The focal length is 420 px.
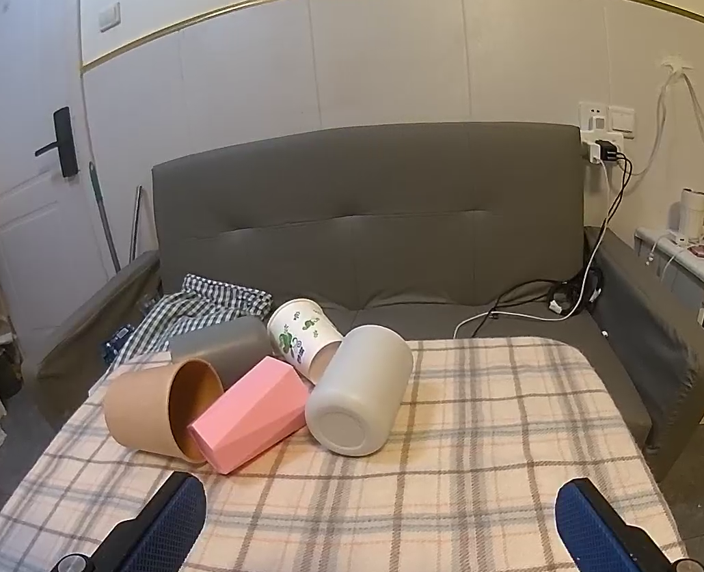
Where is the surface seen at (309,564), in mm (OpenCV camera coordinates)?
(-30, 177, 228)

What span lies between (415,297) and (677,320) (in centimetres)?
61.9

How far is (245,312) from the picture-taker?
38.68 inches

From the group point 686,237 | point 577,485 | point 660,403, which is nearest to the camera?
point 577,485

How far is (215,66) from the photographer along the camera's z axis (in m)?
1.06

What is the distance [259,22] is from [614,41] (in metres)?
0.96

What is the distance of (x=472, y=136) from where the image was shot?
936 millimetres

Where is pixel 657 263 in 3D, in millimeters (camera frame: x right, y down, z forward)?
(794, -94, 899)

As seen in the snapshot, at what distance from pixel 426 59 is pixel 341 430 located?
99.5 centimetres

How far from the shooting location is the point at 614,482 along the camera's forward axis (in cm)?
24.8

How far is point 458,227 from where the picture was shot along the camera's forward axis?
0.99 m

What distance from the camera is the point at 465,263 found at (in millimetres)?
1002

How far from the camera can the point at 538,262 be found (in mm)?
967

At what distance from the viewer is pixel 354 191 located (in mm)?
1017

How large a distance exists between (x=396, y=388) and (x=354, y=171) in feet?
2.52

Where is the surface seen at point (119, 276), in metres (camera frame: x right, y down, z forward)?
(-0.672, -0.051, 1.096)

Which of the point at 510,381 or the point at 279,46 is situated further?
the point at 279,46

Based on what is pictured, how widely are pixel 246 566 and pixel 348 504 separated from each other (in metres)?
0.09

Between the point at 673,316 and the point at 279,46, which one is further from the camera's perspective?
the point at 279,46

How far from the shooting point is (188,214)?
1110mm

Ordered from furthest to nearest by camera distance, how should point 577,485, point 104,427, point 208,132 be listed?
1. point 208,132
2. point 104,427
3. point 577,485

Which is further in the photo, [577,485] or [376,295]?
[376,295]

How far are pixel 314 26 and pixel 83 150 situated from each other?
0.86 m
